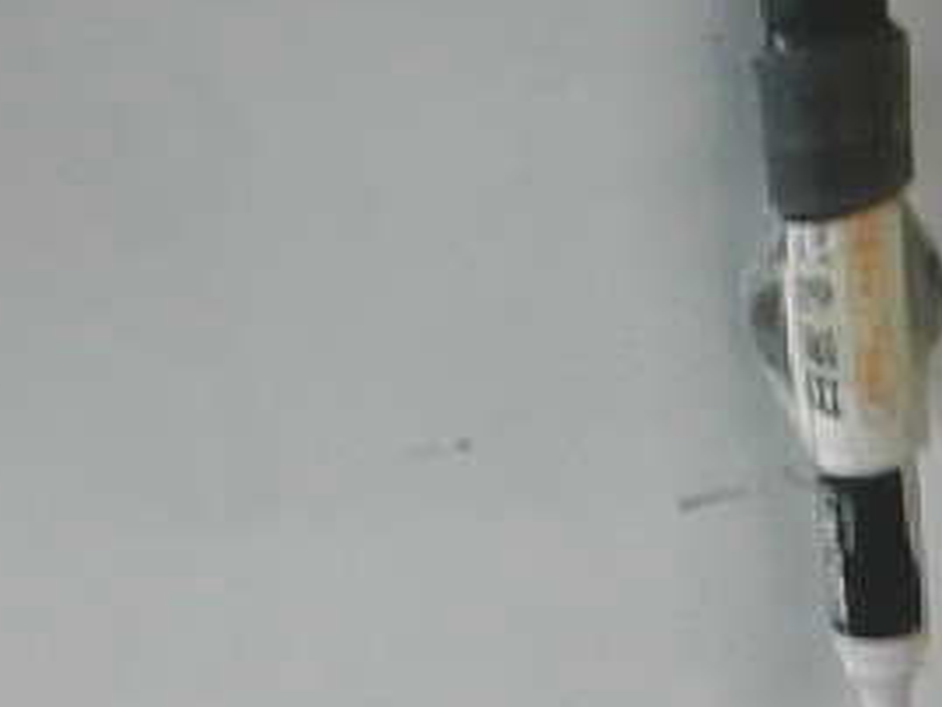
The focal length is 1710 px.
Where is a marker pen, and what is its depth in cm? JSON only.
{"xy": [849, 302], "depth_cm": 23.9}
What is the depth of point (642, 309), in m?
0.267
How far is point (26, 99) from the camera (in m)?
0.257
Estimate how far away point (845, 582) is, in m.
0.256
